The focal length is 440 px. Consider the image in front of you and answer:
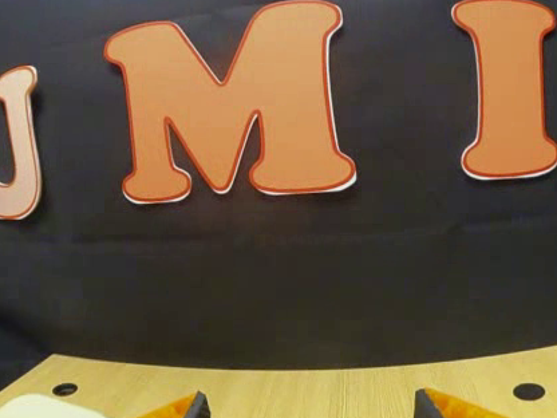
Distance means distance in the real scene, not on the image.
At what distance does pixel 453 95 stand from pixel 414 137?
0.090 meters

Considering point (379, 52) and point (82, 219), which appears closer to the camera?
point (379, 52)

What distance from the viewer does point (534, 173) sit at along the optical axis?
1.860 feet

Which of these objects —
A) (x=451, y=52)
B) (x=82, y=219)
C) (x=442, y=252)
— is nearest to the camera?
(x=451, y=52)

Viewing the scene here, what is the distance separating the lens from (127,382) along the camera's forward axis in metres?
0.738

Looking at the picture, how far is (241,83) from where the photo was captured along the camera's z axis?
0.588 meters

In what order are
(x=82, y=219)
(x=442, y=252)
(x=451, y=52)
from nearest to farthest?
1. (x=451, y=52)
2. (x=442, y=252)
3. (x=82, y=219)

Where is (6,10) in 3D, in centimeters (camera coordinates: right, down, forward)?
(-53.2, -43.7, 63.1)

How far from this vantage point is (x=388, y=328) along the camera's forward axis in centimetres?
67.1

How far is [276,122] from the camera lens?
596 millimetres

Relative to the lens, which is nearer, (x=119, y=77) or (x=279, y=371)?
(x=119, y=77)

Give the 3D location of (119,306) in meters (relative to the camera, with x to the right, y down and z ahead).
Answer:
(-0.294, 0.201, 0.745)

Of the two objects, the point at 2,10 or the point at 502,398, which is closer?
the point at 502,398

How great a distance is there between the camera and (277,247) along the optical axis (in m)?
0.656

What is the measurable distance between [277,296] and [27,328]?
570 mm

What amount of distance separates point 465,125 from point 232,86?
33.7cm

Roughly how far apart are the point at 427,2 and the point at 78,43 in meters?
0.555

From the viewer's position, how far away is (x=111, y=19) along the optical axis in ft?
1.979

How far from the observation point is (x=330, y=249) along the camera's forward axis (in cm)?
64.4

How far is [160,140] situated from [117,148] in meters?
0.084

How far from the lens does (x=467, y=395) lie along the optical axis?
0.574 m

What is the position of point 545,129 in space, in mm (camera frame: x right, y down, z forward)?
(396, -137, 548)

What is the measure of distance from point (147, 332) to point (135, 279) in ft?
0.419
